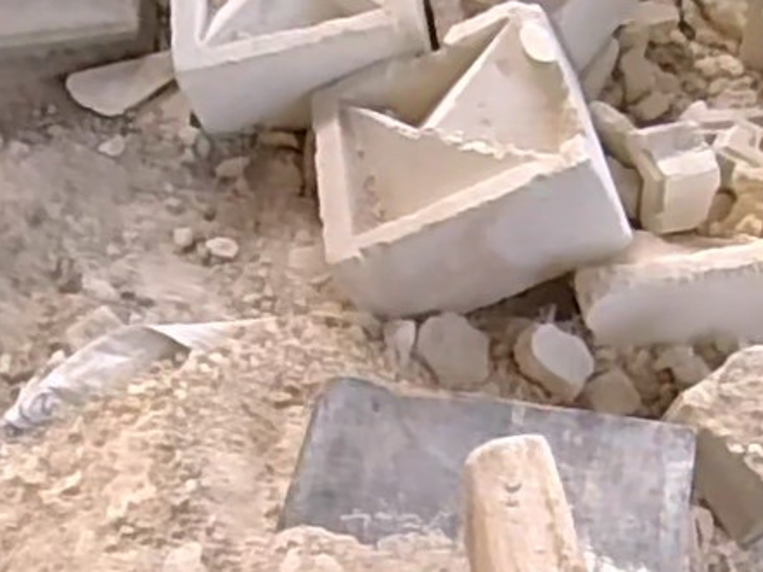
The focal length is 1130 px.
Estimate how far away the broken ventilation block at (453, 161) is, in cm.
84.9
